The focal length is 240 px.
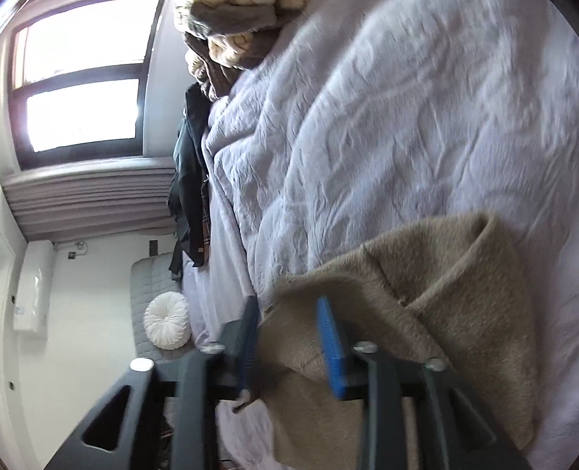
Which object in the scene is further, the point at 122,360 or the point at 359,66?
the point at 122,360

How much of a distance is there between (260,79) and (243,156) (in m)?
0.125

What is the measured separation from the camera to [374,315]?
14.0 centimetres

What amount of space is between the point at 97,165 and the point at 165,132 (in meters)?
0.589

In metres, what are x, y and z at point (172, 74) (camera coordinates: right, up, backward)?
(-0.736, 1.025, -1.123)

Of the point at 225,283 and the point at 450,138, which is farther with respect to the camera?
the point at 225,283

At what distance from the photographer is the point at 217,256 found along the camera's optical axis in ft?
1.864

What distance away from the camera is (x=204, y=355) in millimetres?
74

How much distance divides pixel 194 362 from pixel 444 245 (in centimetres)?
12.9

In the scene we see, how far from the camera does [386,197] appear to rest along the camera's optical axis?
14.0cm

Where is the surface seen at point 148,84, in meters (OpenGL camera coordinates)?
(-0.900, 0.977, -1.097)

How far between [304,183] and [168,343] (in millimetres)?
1364

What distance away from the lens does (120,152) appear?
142.7cm

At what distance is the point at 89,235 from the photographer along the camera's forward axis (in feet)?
5.235

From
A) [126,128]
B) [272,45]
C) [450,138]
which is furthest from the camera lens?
[126,128]

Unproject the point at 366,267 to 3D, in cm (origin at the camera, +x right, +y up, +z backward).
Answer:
(5.3, -2.3, -15.8)

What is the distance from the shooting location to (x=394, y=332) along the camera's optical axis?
125 millimetres

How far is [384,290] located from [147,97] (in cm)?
170.5

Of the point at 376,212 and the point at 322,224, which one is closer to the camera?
the point at 376,212

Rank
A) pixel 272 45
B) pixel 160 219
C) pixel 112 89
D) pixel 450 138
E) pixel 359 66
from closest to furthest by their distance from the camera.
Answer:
pixel 450 138 → pixel 359 66 → pixel 272 45 → pixel 112 89 → pixel 160 219

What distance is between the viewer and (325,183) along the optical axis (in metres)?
0.185

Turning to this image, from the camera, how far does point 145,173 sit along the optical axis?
1466mm
